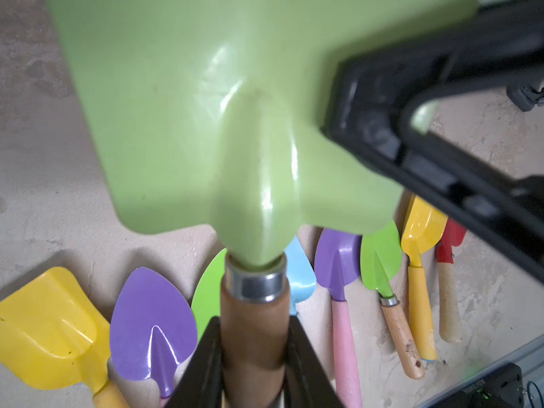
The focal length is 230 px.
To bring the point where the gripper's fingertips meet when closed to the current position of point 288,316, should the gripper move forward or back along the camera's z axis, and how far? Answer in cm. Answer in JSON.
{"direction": "back", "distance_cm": 2.0}

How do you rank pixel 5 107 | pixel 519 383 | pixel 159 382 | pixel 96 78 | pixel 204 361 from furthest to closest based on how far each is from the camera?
pixel 519 383, pixel 159 382, pixel 5 107, pixel 204 361, pixel 96 78

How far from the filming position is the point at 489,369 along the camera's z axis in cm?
39.0

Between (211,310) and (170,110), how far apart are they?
21.1 cm

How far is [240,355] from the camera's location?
7.3 cm

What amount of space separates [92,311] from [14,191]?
0.108 metres

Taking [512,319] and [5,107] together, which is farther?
[512,319]

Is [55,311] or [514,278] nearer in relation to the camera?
[55,311]

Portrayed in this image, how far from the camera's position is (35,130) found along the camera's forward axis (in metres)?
0.165

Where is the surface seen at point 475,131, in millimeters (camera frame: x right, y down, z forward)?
(300, -102, 360)

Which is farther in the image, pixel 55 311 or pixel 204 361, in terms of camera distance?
pixel 55 311

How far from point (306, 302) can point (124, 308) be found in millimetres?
182

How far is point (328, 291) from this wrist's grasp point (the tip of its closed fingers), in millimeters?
199

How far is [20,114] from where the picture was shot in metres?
0.160

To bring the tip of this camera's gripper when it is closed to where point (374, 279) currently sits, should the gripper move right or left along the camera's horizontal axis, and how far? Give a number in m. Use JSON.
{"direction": "right", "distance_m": 0.132}

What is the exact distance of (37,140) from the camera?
0.165 meters

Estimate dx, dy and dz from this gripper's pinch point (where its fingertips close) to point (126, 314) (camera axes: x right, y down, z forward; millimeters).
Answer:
(-114, 39, 88)

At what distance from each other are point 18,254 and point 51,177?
0.203ft

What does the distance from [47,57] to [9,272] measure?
0.530 ft

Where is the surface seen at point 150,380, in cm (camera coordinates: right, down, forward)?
(-11.5, 15.5, 21.0)

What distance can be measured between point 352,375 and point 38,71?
15.22 inches

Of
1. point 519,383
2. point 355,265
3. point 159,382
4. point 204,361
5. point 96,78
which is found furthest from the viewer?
point 519,383

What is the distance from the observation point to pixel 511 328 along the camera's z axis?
1.334 ft

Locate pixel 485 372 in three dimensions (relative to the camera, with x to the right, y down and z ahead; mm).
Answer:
(327, 242, 386)

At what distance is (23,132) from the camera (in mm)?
162

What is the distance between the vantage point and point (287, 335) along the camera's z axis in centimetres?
7.8

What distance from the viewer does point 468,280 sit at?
1.196 ft
